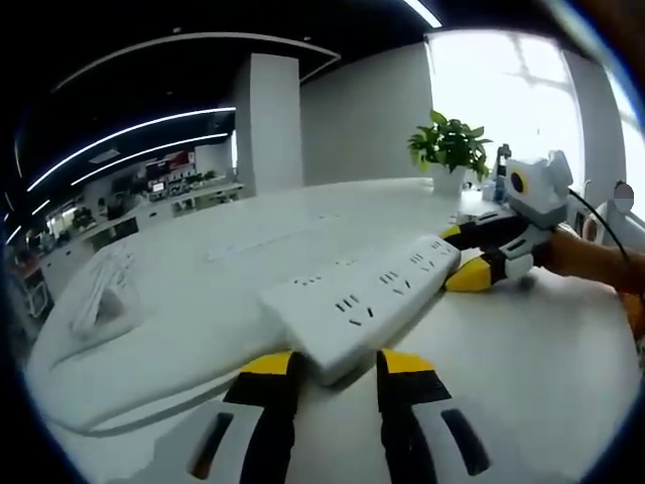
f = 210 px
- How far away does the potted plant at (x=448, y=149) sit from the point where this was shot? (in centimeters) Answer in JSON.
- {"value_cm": 68.6}
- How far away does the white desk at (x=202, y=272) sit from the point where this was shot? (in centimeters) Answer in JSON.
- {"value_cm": 24.4}
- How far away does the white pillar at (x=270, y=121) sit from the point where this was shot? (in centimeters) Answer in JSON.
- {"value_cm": 244.2}
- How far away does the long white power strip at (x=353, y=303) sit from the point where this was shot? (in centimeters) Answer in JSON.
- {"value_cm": 12.8}
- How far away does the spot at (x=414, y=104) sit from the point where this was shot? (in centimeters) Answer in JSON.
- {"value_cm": 188.3}
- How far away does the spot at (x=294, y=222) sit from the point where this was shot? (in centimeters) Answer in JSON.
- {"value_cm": 42.2}
